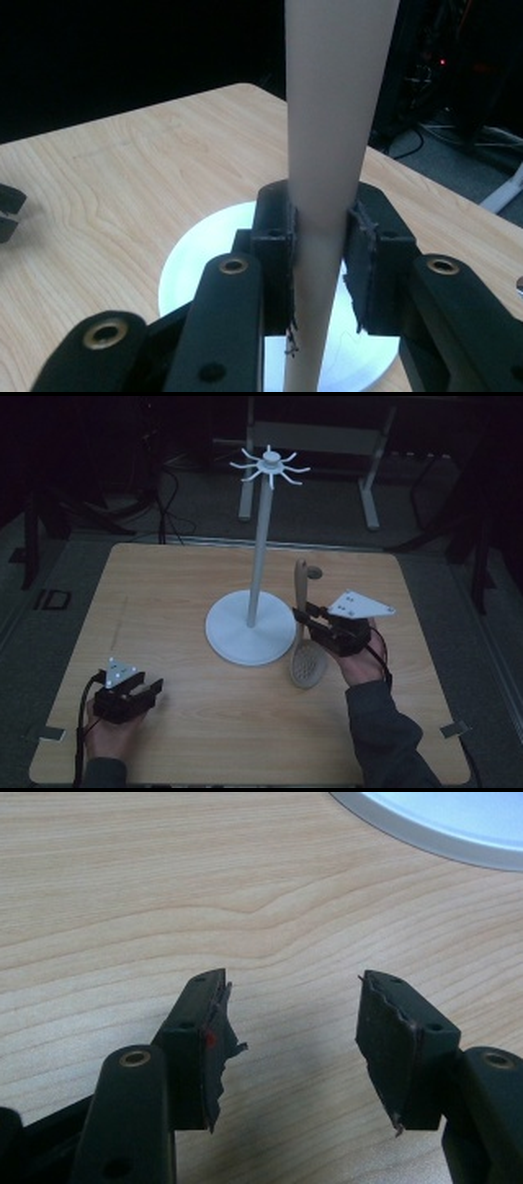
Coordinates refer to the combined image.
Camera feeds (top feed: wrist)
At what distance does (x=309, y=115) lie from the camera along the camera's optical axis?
72 mm

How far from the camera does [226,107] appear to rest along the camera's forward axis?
0.589m

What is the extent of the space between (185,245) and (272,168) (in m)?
0.170

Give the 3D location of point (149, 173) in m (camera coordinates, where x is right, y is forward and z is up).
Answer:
(-0.134, 0.437, 0.027)

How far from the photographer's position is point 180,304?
0.285 m

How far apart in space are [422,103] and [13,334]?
74.79 inches

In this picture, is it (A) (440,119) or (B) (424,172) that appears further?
(A) (440,119)

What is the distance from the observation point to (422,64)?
1.661 meters

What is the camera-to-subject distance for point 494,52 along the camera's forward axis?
4.921 feet

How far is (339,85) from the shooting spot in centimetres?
6.6

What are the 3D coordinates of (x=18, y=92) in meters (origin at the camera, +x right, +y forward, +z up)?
(-0.766, 1.162, 0.329)

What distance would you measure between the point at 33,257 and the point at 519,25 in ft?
5.734

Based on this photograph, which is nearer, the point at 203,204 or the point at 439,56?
the point at 203,204

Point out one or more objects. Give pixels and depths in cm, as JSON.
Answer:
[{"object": "pale handle", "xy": [327, 163], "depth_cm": 7.7}]

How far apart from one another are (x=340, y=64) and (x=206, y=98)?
57.0cm

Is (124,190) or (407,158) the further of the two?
(407,158)

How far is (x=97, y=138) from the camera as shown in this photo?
49.3cm

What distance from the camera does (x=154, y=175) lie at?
0.435 metres
